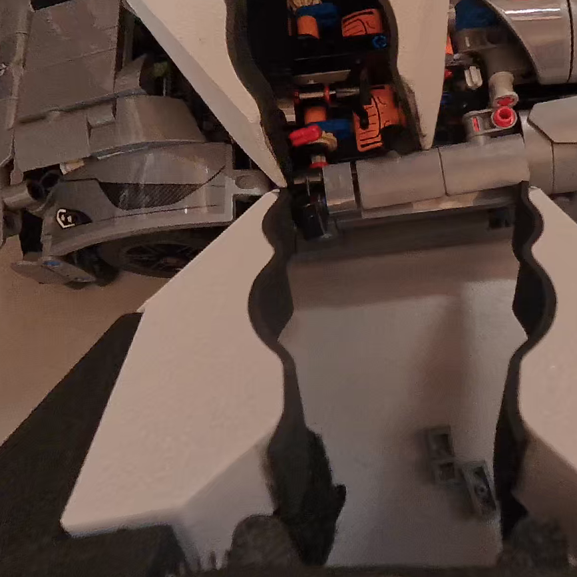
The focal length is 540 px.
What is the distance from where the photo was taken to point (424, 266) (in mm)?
185

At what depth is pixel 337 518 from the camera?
0.565 feet

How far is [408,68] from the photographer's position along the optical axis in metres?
0.124

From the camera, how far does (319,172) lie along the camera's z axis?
15.1 centimetres

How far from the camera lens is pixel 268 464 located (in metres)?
0.073

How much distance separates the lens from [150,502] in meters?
0.070

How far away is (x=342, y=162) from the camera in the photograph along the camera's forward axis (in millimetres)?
160

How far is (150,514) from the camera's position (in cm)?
6.9

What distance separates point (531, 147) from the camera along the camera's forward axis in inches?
5.36
